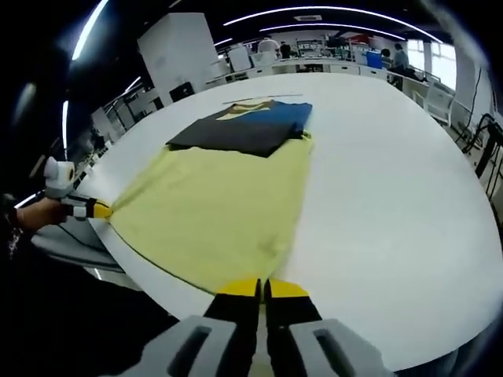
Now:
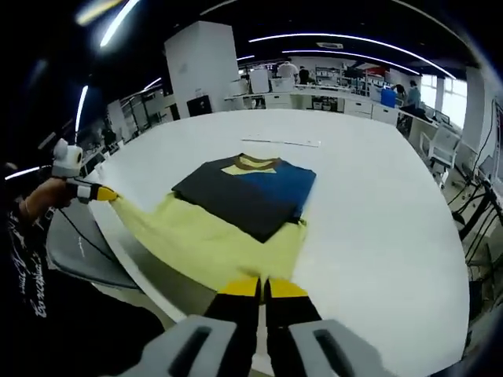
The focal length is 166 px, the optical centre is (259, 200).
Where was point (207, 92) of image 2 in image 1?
[188, 78]
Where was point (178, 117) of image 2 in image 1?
[162, 106]
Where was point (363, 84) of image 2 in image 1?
[348, 52]
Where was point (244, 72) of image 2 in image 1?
[224, 56]
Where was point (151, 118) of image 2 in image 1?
[137, 116]
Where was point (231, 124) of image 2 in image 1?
[215, 96]
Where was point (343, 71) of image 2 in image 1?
[326, 42]
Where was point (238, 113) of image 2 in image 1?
[222, 86]
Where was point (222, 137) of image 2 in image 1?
[206, 106]
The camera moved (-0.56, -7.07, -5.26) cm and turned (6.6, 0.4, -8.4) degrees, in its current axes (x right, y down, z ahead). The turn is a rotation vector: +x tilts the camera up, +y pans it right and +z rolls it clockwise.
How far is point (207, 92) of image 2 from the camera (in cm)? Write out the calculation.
Match in image 1: (188, 78)
Lens distortion: too large to triangulate
Depth by eye ≈ 225.4 cm
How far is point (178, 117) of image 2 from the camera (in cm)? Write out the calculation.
Match in image 1: (162, 106)
Lens distortion: too large to triangulate
Depth by eye ≈ 267.4 cm
